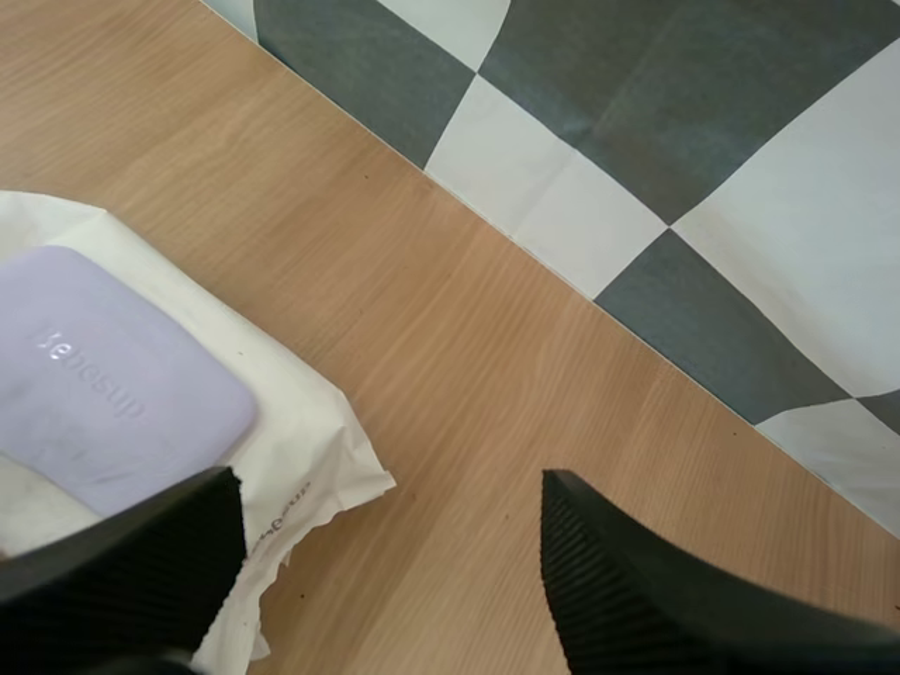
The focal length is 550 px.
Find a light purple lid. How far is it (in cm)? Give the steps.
Pixel: (117, 407)
Edge pixels: (36, 470), (154, 305)
Size in pixels = √((154 − 36)² + (470 − 305)²) = 203 px
Real size ≈ 7.2 cm
Depth = focal length × real size ÷ size in pixels = 550 × 7.2 ÷ 203 = 19.5 cm
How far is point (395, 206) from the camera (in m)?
0.376
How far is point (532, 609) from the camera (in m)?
0.299
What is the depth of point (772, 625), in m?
0.058
